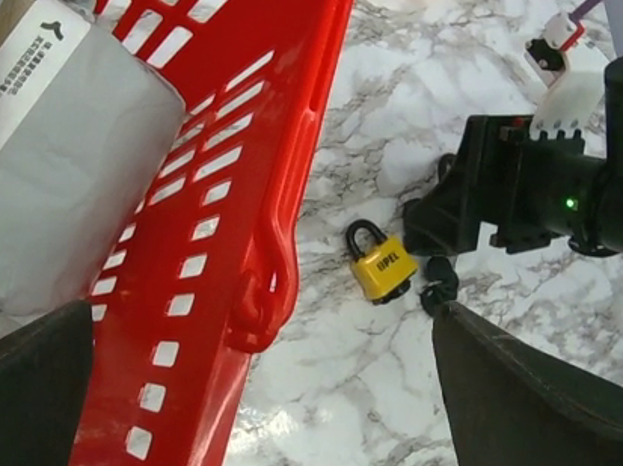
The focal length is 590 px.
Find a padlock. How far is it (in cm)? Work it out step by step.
Position in the image: (383, 270)
Edge pixels: (353, 273), (401, 245)
Apparent span = sqrt((401 - 353)**2 + (273 - 245)**2) = 56 px
Real span ~ 4.7 cm
Depth = focal length * real span / apparent span = 590 * 4.7 / 56 = 49.5 cm
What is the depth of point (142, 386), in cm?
22.0
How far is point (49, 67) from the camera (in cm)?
21.8
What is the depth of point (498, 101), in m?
0.62
